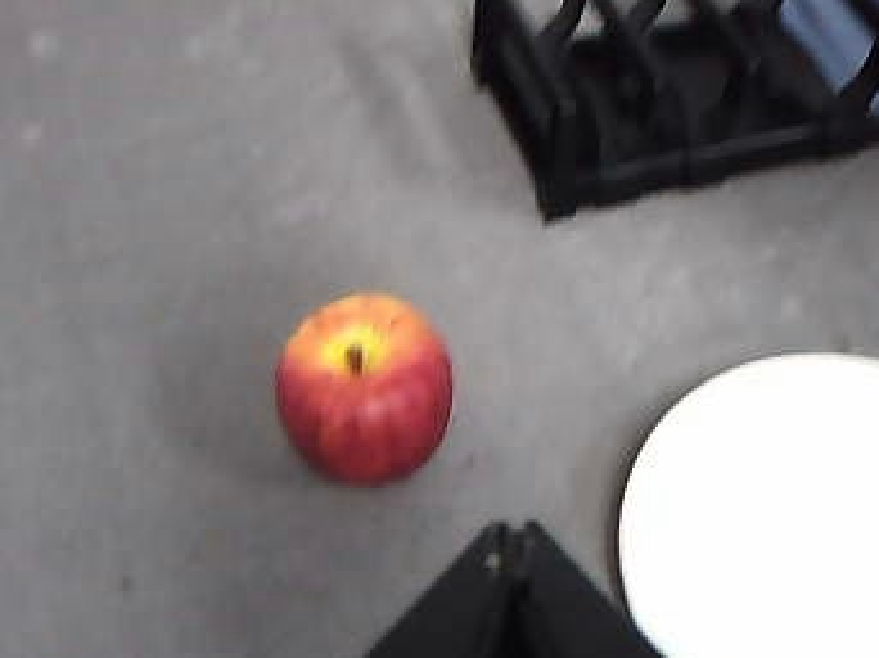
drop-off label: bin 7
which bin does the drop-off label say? The label says bin 7.
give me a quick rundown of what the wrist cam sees A red and yellow fruit that looks like an apple sits on a grey surface, with a round white plate-like object cut off at the right edge. A black slotted rack is at the top right with something blue partly visible in it. Dark gripper fingers poke in from the bottom.
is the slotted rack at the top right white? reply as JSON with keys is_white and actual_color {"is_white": false, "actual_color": "black"}
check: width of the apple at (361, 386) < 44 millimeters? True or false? false
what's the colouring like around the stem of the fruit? There's a yellow patch around the stem that blends into orange and red.
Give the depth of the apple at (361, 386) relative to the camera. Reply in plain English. The camera sees the apple at (361, 386) at a depth of 450 millimeters.
